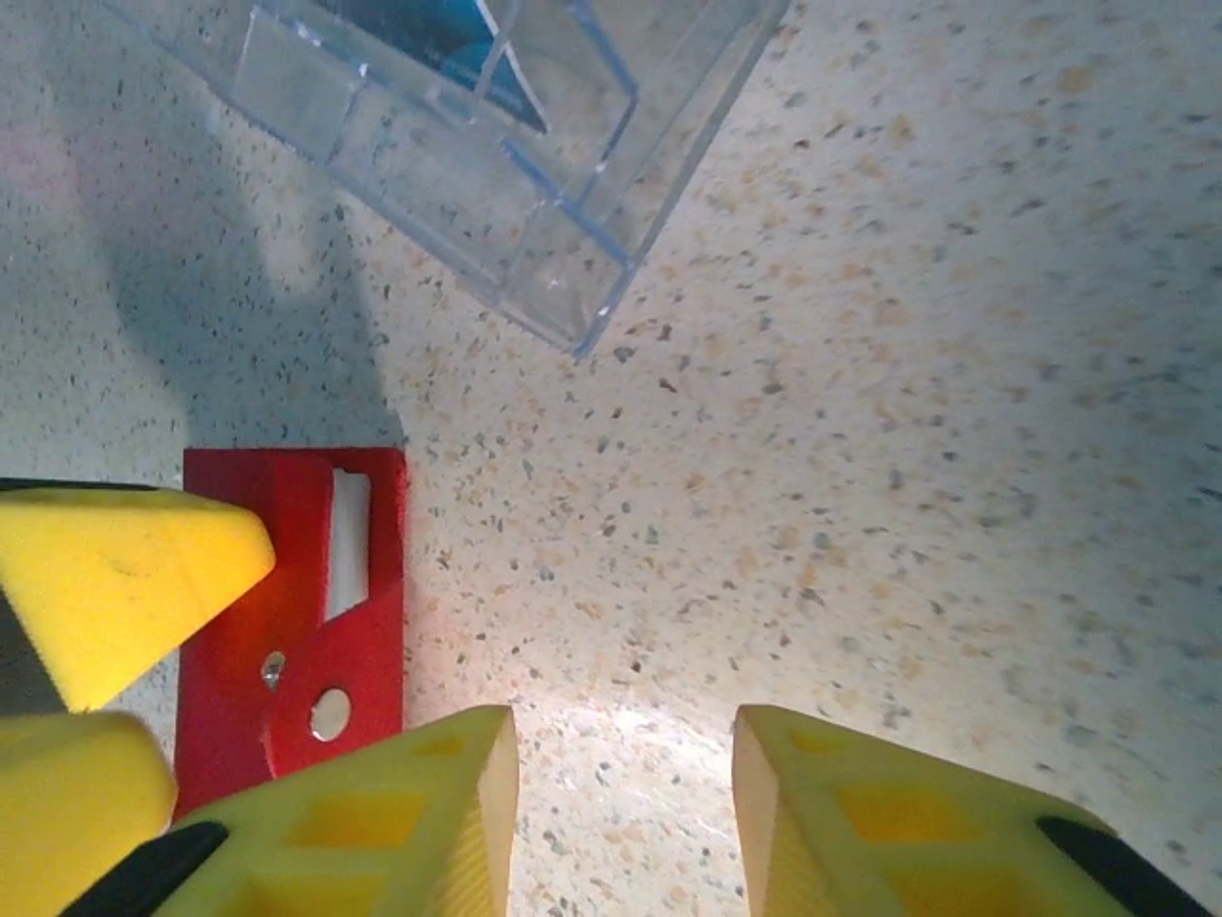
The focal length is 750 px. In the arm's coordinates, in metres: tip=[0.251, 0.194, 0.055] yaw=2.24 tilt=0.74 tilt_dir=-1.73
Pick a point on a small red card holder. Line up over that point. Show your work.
Small red card holder: pixel (256, 669)
Spot straight below the gripper: (760, 674)
Offset right in the picture: about -0.125 m
Offset up in the picture: about -0.010 m
Picture right, in the arm's axes = (cos(yaw), sin(yaw)) = (cos(2.24), sin(2.24)) = (-0.620, 0.784)
Picture up, in the arm's axes = (-sin(yaw), cos(yaw)) = (-0.784, -0.620)
Move = offset right * picture right + offset up * picture up = -0.125 * (-0.620, 0.784) + (-0.010) * (-0.784, -0.620) = (0.085, -0.092) m
Goal = tip + move = (0.251, 0.194) + (0.085, -0.092) = (0.336, 0.102) m
Distance to move = sqrt(0.085^2 + (-0.092)^2) = 0.125 m
Lined up to begin with (within 0.02 m)? 0.125 >= 0.02, so no
